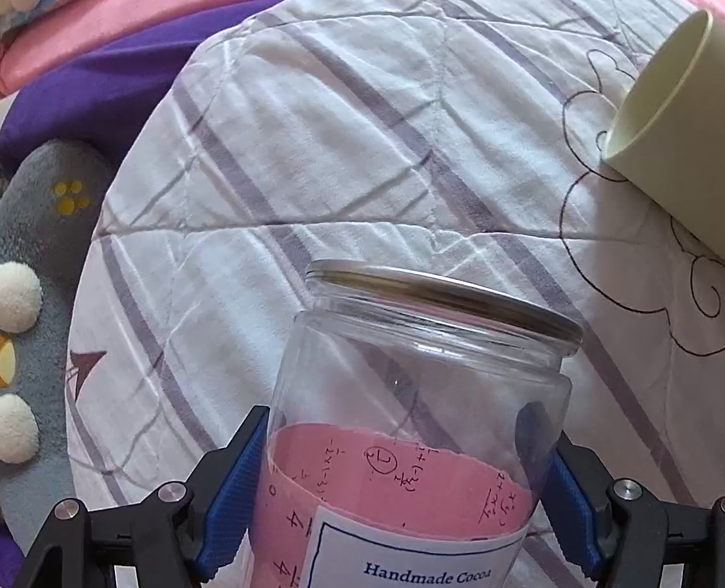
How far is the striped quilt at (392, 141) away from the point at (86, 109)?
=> about 46.0 cm
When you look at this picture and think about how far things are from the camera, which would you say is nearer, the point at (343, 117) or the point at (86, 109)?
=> the point at (343, 117)
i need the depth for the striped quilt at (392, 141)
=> about 14.1 cm
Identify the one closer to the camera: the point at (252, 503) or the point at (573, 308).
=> the point at (252, 503)
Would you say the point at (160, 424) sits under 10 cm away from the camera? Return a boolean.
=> false
